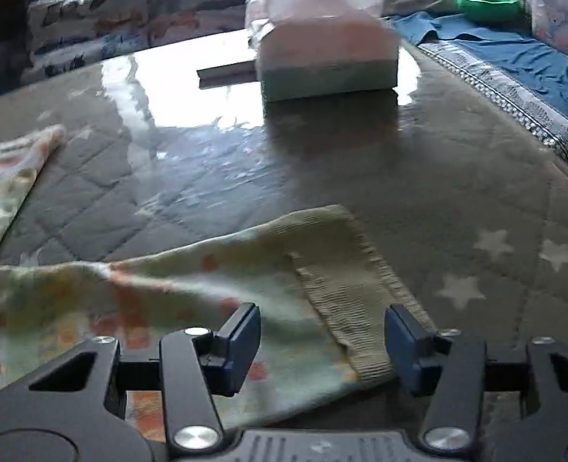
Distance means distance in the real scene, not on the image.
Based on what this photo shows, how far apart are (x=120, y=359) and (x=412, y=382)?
6.8 centimetres

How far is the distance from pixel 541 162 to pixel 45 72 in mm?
1777

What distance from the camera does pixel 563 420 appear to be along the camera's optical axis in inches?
2.05

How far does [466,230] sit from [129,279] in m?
0.177

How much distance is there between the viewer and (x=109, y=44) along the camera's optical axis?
151.0 cm

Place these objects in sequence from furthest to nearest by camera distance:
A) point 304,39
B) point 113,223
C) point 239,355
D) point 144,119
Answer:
point 144,119
point 304,39
point 113,223
point 239,355

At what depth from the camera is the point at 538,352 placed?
0.075m

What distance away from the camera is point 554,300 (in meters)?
0.172

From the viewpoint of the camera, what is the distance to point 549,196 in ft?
0.744

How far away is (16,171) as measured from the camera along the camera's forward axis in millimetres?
306

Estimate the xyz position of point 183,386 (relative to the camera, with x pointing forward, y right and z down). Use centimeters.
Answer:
(7.4, -1.9, 2.9)

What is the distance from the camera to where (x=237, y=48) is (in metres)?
0.480

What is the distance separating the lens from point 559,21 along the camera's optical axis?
1138mm

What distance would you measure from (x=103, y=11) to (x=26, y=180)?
1632 mm

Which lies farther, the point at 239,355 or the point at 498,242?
the point at 498,242

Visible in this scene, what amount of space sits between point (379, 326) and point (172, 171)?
18.4 centimetres

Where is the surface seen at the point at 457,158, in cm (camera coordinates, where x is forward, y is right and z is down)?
(26.5, 11.5, -4.8)

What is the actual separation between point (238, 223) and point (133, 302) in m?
0.075

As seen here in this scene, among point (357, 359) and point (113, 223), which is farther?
point (113, 223)

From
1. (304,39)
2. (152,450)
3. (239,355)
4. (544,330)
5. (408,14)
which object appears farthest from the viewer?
(408,14)

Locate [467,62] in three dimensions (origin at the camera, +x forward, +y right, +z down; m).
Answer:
(1.150, 0.556, -0.516)

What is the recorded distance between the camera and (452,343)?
0.090 m

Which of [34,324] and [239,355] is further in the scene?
[34,324]
